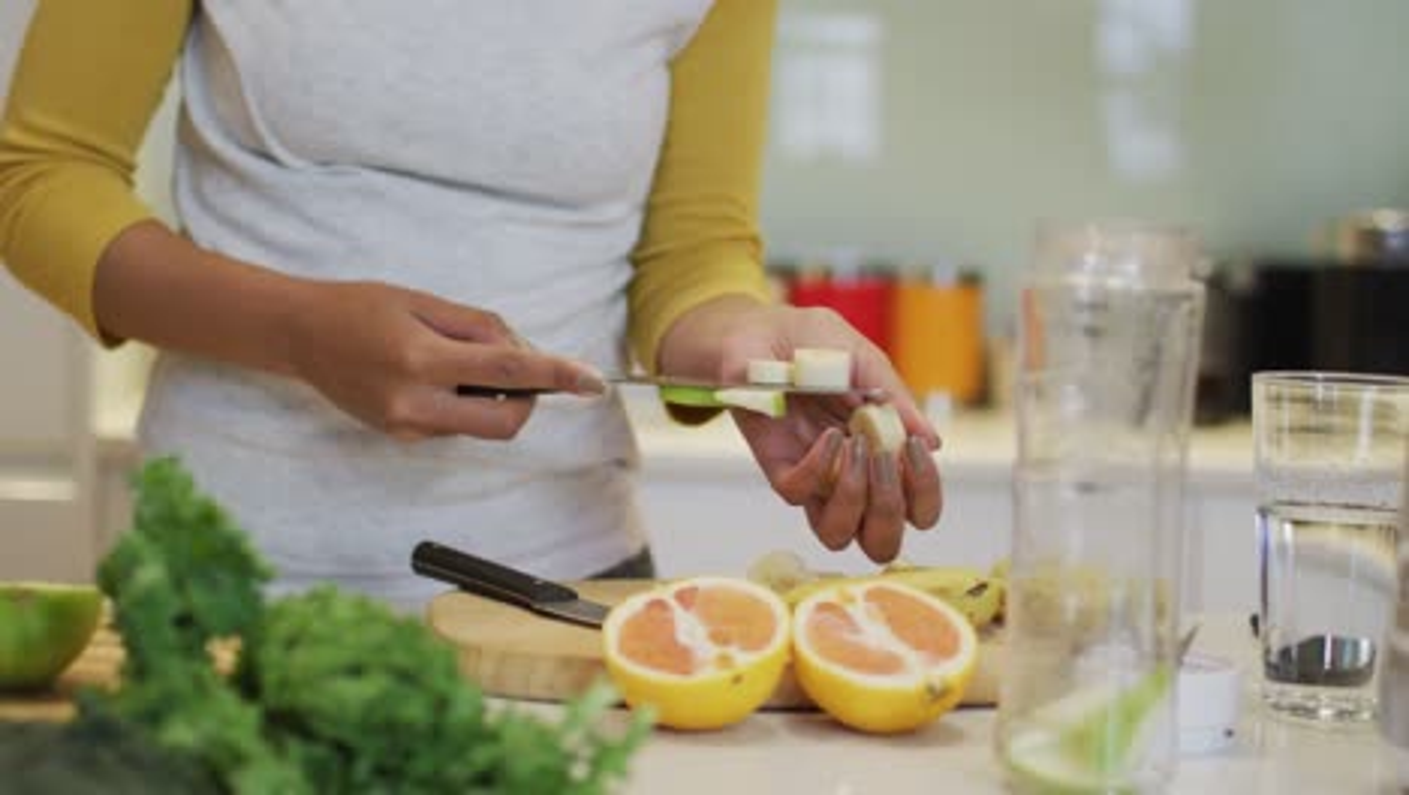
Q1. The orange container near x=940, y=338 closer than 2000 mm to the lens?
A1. No

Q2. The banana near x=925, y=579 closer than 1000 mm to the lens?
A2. No

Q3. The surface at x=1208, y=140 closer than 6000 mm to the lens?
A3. Yes

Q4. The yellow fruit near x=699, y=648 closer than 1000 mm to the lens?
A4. No

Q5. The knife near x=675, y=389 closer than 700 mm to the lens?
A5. No

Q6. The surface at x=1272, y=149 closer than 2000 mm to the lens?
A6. No

